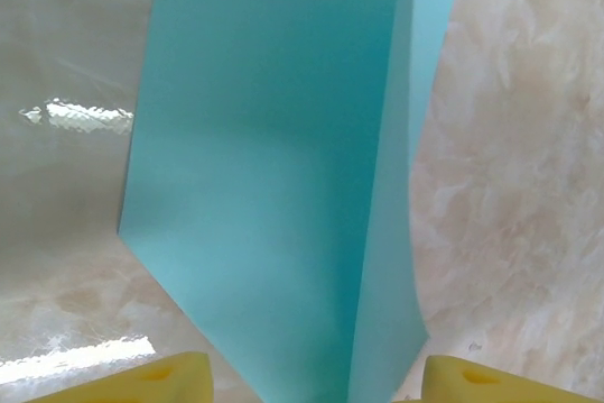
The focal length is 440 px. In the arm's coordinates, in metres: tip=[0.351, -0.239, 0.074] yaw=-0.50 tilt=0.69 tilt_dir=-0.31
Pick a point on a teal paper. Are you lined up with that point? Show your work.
Teal paper: pixel (275, 136)
Where the gripper would land if lowered straight down: (202, 278)
Offset right in the picture ≈ 0.027 m
Offset up in the picture ≈ 0.041 m
Picture right, in the arm's axes = (cos(yaw), sin(yaw)) = (cos(-0.50), sin(-0.50)) = (0.878, -0.479)
Picture up, in the arm's axes = (-sin(yaw), cos(yaw)) = (0.479, 0.878)
Move = offset right × picture right + offset up × picture up = 0.027 × (0.878, -0.479) + 0.041 × (0.479, 0.878) = (0.043, 0.023) m
New position = tip + move = (0.351, -0.239) + (0.043, 0.023) = (0.394, -0.216) m
Length of the move = √(0.043² + 0.023²) = 0.049 m
Lined up (within 0.02 m)? 0.049 ≥ 0.02, so no
